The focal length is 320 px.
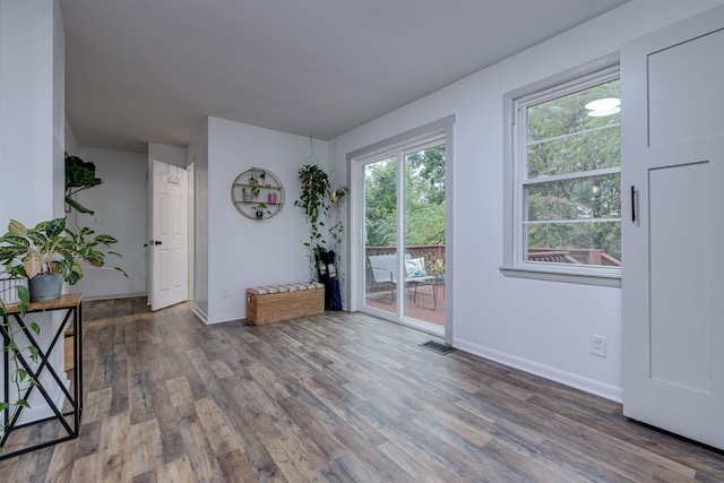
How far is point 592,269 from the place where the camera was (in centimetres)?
205

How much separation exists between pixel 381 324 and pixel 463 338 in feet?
3.50

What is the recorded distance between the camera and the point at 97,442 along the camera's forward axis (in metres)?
1.53

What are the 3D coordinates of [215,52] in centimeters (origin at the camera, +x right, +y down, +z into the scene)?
(-110, -142, 237)

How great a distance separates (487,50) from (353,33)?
100 centimetres

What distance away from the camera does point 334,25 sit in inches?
81.4

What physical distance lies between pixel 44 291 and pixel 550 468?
2.50 metres

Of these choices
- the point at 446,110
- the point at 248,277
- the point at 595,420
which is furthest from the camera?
the point at 248,277

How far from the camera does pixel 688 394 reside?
155 cm

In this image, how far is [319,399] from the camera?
1945mm

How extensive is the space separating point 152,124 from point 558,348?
4.85m

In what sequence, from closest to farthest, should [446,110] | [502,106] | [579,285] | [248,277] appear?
1. [579,285]
2. [502,106]
3. [446,110]
4. [248,277]

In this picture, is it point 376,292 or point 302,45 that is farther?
point 376,292

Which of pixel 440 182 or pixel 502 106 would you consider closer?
pixel 502 106

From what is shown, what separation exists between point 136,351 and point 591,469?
3263 millimetres

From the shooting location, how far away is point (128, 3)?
6.13 ft

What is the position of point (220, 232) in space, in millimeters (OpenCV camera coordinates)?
(-1673, -107, 3717)

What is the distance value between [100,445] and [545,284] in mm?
2748

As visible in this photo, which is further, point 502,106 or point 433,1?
point 502,106

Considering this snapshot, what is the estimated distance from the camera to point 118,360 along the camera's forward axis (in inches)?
100.0

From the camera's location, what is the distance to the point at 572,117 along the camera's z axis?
7.18 feet

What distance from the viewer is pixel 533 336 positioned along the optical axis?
2305 millimetres

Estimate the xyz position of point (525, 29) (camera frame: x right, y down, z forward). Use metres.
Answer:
(1.09, -1.41, 2.11)
